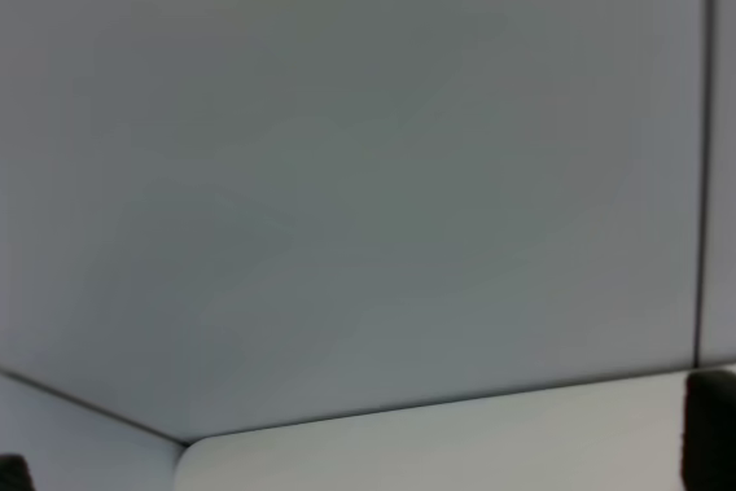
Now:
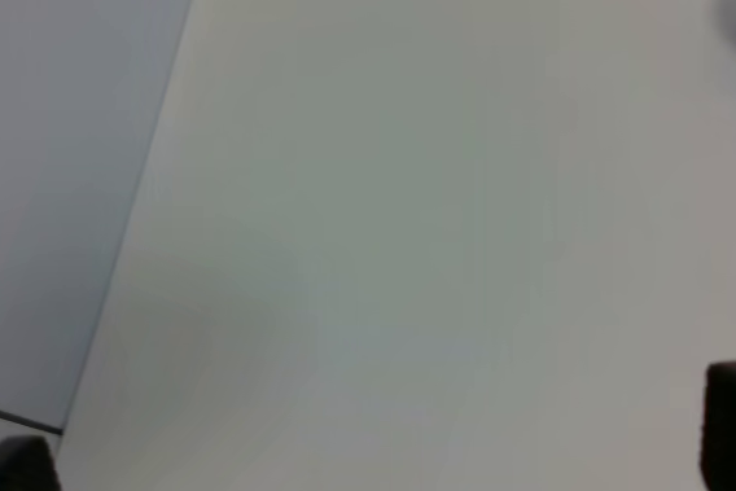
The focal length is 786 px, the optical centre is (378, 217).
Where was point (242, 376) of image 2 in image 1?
out of view
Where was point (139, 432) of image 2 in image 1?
out of view
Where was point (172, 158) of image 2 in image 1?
out of view
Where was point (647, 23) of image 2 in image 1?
out of view
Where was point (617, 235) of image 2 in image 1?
out of view
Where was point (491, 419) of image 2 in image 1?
out of view
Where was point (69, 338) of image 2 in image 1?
out of view
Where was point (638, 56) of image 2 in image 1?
out of view
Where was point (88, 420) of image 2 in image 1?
out of view
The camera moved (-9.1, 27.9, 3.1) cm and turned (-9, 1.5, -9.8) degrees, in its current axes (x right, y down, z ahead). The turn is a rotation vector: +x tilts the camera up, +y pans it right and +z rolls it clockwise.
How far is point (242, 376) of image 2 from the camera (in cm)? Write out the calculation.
Match in image 1: out of view, so can't triangulate
Depth by eye ~ 45.4 cm
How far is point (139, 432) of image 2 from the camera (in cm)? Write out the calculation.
Match in image 1: out of view, so can't triangulate
Depth by eye ~ 45.2 cm
